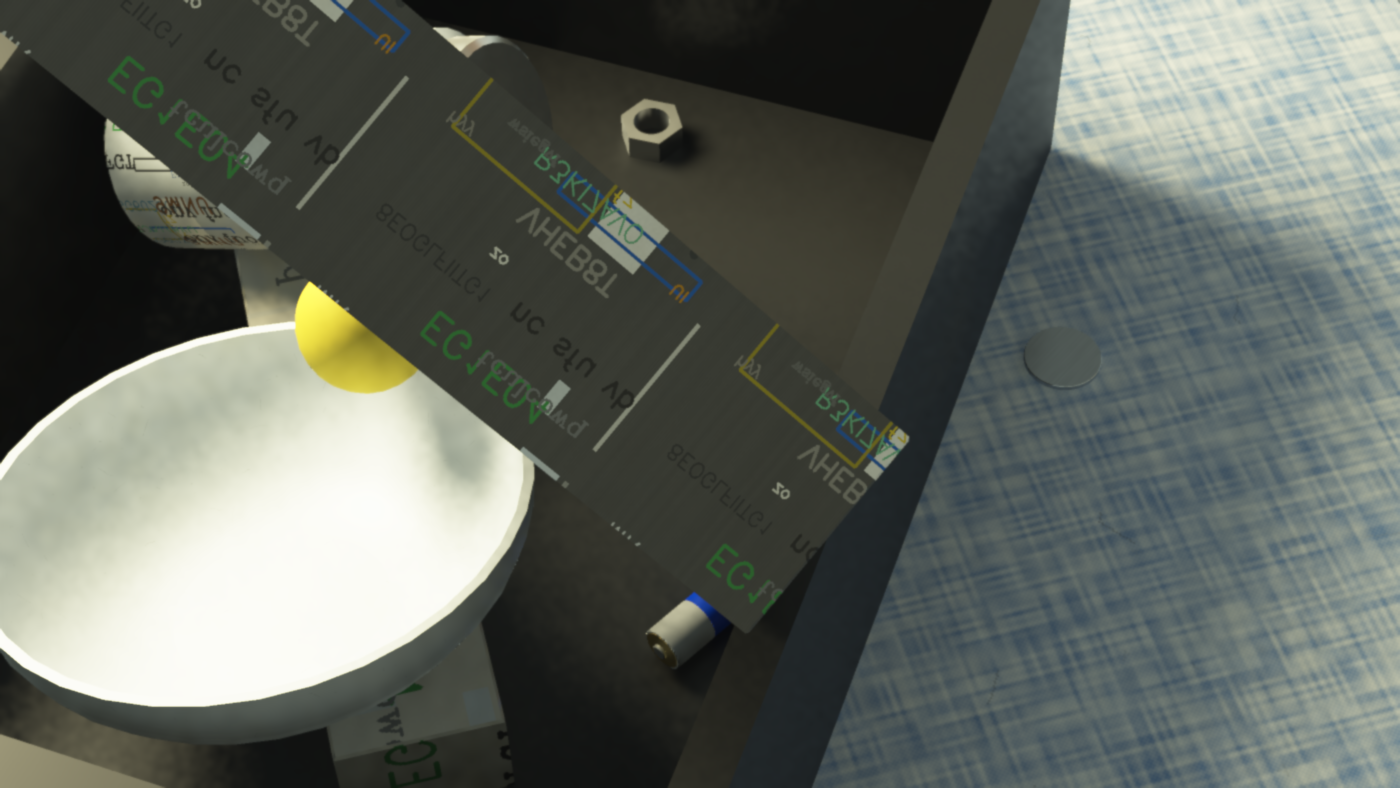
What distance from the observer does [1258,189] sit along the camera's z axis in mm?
896

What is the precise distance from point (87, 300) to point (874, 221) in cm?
26.8

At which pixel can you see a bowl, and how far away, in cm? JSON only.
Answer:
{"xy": [249, 542], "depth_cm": 75.8}

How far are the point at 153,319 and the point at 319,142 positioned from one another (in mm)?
340

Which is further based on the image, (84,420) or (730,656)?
(84,420)

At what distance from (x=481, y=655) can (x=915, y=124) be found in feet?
0.902

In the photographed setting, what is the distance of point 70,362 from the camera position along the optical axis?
85.4 cm

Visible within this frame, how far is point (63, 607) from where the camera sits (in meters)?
0.727

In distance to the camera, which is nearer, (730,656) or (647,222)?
(647,222)

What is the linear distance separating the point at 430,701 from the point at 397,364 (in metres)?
0.096

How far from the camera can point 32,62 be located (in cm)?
79.0

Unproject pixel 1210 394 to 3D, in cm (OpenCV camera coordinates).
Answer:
(16.6, 0.0, 84.1)

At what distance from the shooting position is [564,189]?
555 mm

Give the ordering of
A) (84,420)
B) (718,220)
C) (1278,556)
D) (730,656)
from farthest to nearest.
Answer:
(718,220), (1278,556), (84,420), (730,656)

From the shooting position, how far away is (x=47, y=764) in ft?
2.055

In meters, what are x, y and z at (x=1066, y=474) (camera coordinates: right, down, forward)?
(0.117, 0.026, 0.823)

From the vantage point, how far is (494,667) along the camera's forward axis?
77.8 cm

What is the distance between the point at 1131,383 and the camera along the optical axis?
845mm
